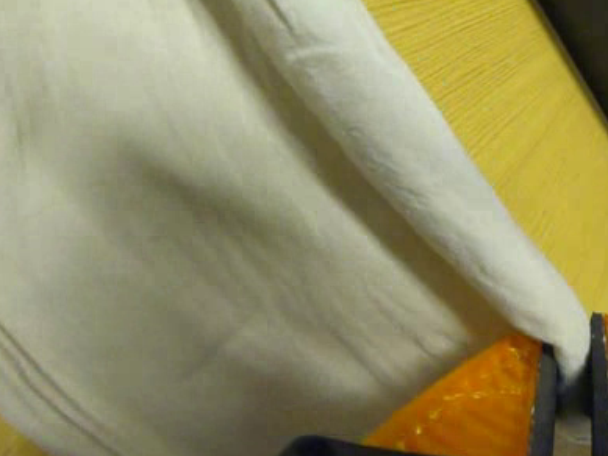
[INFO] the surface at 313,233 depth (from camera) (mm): 144
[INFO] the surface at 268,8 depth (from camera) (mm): 122
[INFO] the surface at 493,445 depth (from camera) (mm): 87
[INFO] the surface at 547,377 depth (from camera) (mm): 110
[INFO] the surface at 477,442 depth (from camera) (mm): 89
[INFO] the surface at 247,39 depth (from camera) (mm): 132
